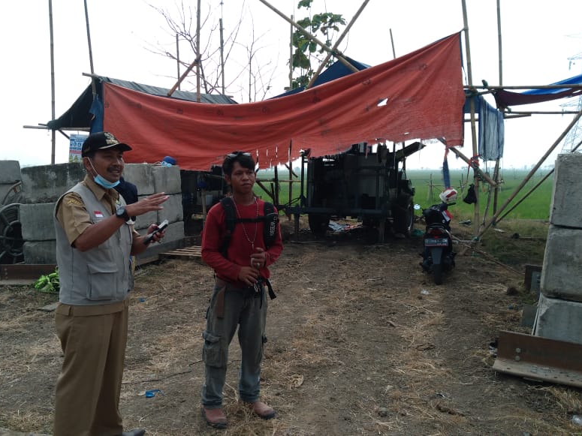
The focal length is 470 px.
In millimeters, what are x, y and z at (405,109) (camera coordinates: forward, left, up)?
(7828, -1855, 1758)

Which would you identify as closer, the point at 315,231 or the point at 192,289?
the point at 192,289

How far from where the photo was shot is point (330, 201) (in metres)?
10.4

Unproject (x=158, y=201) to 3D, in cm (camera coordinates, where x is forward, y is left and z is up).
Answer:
(231, 66, 8)

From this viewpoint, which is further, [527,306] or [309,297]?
[309,297]

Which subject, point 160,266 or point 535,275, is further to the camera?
point 160,266

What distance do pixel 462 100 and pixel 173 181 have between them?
17.0ft

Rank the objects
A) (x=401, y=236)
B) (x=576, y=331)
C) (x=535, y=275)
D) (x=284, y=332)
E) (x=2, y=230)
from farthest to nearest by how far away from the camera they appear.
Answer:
(x=401, y=236) → (x=2, y=230) → (x=535, y=275) → (x=284, y=332) → (x=576, y=331)

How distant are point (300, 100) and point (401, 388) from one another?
19.7ft

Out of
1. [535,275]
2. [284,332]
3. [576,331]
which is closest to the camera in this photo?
[576,331]

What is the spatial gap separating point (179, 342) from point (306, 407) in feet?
5.65

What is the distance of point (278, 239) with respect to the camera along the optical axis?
10.2 ft

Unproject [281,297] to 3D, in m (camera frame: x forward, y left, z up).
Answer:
(6.12, 0.12, -1.03)

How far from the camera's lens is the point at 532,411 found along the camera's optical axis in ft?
10.8

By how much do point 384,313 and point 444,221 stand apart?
212 cm

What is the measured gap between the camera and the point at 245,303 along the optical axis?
2971 millimetres

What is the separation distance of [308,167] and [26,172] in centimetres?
534

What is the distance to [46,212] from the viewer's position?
6890 mm

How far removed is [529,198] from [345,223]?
22576 millimetres

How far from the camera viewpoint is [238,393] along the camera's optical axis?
335cm

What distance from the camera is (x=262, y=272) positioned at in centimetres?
298

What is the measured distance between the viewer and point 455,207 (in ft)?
71.3

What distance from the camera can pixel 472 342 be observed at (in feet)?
14.8
